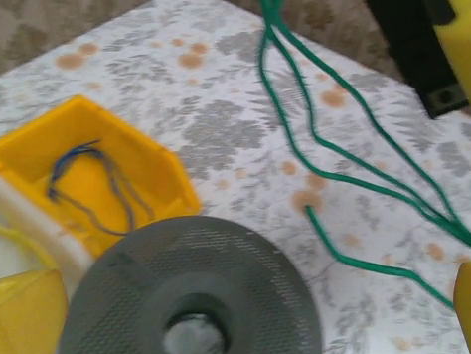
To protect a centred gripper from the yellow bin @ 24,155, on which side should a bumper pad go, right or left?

left

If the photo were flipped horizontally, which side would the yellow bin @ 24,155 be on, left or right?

right

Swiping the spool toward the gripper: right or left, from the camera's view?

right

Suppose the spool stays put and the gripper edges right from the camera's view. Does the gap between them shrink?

no

